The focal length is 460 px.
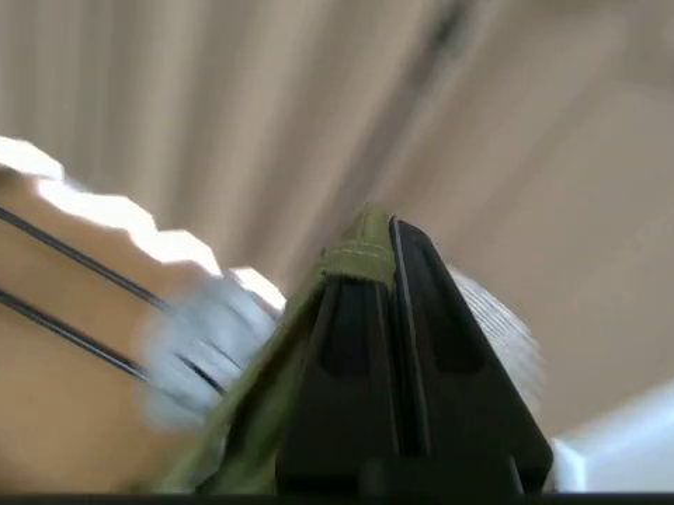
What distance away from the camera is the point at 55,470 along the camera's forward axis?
28.02 inches

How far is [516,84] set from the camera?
2.329 feet

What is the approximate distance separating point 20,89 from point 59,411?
2.091 feet

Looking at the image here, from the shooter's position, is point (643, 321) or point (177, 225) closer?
point (643, 321)

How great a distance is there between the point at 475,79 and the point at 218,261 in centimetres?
68.8

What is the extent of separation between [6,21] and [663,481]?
58.25 inches

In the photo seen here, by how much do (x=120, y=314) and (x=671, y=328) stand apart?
104.5cm

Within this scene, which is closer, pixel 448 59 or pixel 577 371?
pixel 448 59

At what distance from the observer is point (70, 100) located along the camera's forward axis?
91.8cm

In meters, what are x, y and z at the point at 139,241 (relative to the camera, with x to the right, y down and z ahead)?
(-0.434, -0.022, 1.016)

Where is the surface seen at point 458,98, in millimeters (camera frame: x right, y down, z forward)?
(197, -249, 734)

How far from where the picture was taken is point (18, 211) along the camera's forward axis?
95.0cm

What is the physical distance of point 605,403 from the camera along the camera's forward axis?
3.177 feet

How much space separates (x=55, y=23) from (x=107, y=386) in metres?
0.653

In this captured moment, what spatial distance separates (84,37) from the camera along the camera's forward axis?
0.821m

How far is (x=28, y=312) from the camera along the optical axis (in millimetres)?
833

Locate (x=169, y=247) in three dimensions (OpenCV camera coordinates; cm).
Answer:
(-37.7, -1.0, 103.8)

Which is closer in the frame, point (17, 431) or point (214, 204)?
point (17, 431)

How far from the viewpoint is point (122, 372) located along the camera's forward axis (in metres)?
0.836

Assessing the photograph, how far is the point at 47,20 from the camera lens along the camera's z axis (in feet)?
2.674

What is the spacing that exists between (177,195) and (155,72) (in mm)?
269
